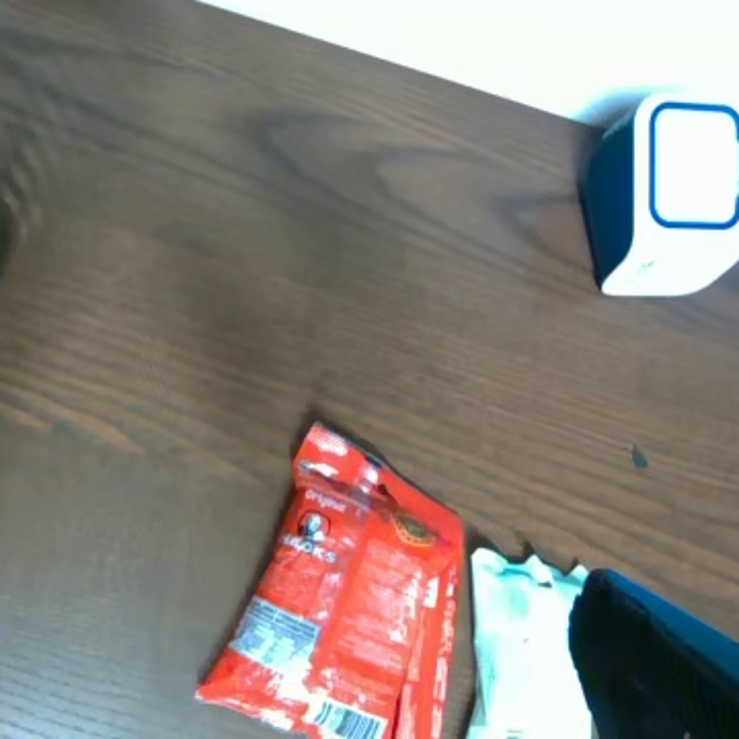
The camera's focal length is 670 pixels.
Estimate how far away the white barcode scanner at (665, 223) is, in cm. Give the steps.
Physical span ~ 13.8 cm
Edges: (665, 95), (665, 294)
Span in pixels = 294 - 95 = 199 px
Depth = focal length * physical span / span in pixels = 670 * 13.8 / 199 = 46.5 cm
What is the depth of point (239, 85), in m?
0.506
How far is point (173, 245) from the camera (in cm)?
45.7
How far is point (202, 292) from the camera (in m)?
0.450
